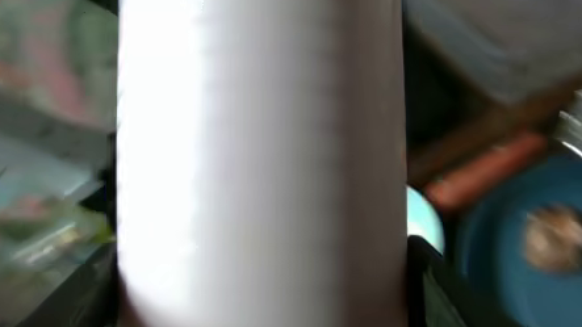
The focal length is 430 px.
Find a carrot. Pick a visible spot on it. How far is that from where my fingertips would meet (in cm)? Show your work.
Where the fingertips would meet: pixel (269, 276), depth ~ 9.5 cm
Carrot: pixel (485, 177), depth ~ 41.1 cm
Ahead = object depth - fingertip depth = 41.1 - 9.5 = 31.6 cm
Right of the fingertips ~ 20.8 cm
Down from the fingertips ~ 2.1 cm
Distance = sqrt(ahead**2 + right**2 + down**2) = sqrt(31.6**2 + 20.8**2 + 2.1**2) = 37.9 cm
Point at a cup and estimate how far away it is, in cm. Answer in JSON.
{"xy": [263, 122], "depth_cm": 7.3}
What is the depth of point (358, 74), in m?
0.08
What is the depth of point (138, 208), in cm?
8.0
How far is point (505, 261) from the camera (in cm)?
37.7
